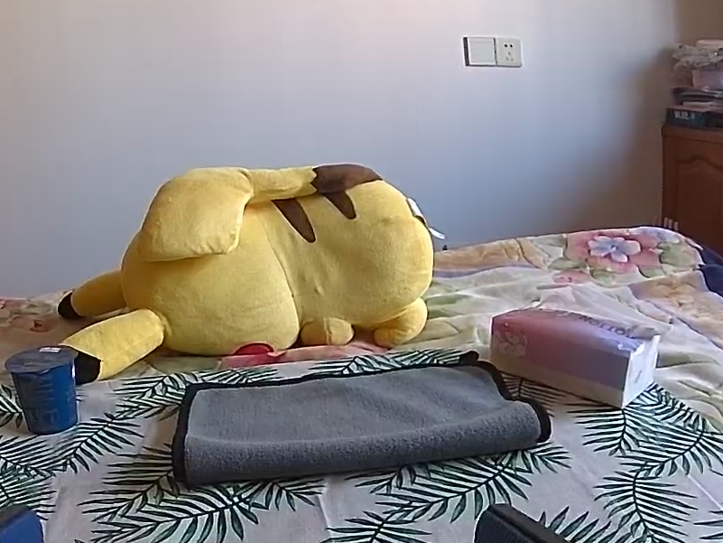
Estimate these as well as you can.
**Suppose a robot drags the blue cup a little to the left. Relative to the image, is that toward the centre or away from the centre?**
away from the centre

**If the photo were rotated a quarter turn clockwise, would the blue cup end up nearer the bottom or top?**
top

